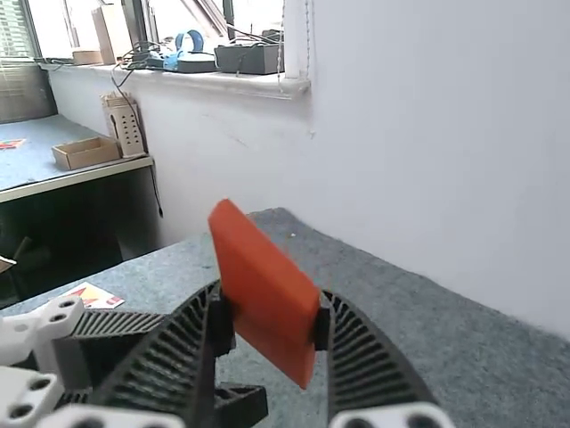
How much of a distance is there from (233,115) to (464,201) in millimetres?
592

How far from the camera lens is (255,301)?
0.357 ft

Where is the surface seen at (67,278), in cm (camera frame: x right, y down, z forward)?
(-93.4, 26.5, 166.6)

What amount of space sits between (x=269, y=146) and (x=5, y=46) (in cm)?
194.0

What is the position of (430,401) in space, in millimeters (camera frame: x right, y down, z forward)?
(26, 35, 76)

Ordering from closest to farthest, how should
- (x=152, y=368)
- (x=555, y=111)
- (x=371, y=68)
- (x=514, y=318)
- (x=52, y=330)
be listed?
1. (x=152, y=368)
2. (x=52, y=330)
3. (x=555, y=111)
4. (x=514, y=318)
5. (x=371, y=68)

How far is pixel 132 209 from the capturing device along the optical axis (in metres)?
1.741

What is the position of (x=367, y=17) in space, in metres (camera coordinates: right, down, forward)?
(0.108, -0.287, 0.588)

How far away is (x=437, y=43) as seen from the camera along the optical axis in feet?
1.694

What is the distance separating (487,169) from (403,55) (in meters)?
0.195

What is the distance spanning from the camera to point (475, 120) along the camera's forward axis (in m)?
0.505

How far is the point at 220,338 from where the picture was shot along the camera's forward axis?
0.105 m

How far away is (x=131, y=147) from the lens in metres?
1.427

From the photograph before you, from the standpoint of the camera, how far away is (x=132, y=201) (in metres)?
1.729

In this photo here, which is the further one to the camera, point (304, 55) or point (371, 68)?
point (304, 55)

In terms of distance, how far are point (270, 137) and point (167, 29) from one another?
24.02 inches

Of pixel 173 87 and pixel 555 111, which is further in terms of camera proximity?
pixel 173 87

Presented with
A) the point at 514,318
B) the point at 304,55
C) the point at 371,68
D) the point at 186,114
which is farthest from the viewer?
the point at 186,114

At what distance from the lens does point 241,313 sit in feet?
0.374

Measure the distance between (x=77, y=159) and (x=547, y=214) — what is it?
4.397 ft

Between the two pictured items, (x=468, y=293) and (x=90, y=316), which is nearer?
(x=90, y=316)

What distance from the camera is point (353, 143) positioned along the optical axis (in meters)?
0.677

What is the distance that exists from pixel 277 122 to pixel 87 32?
1.403 m
